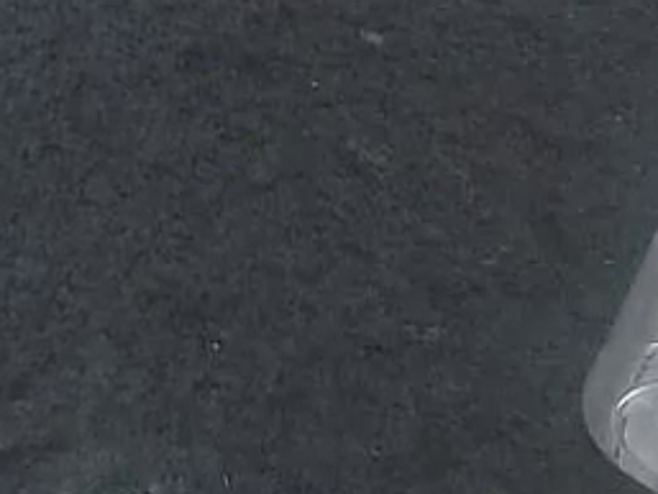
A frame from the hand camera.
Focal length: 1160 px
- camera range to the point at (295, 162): 225 millimetres
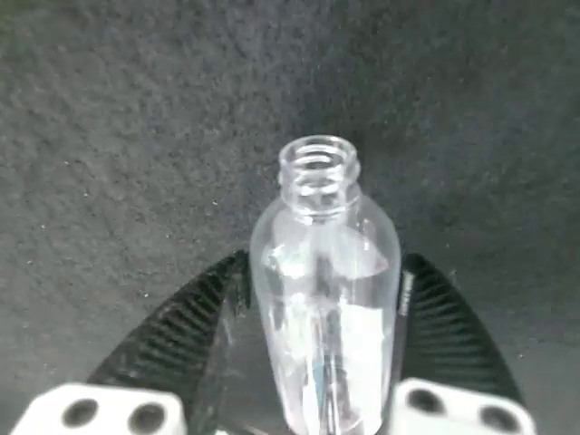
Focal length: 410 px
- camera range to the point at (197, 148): 123 millimetres
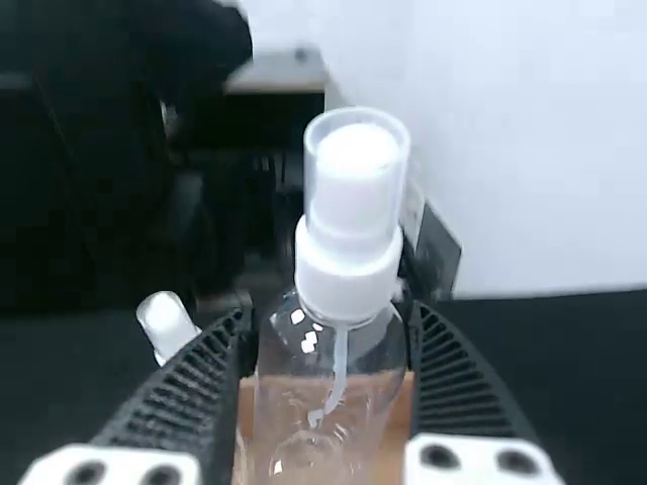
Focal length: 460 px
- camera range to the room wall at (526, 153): 731 millimetres
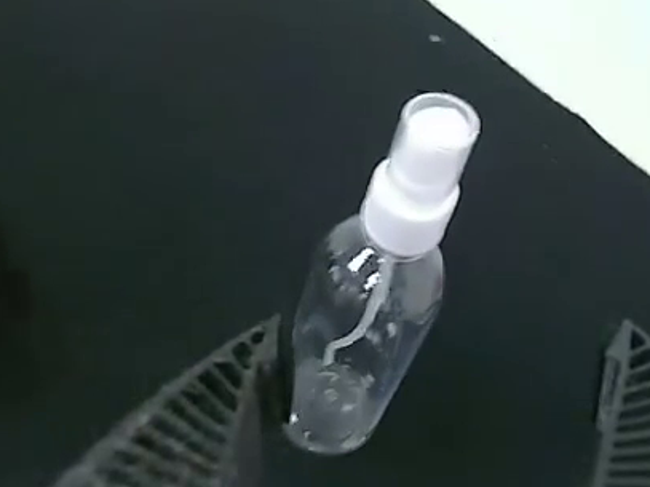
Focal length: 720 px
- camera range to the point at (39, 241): 282 millimetres
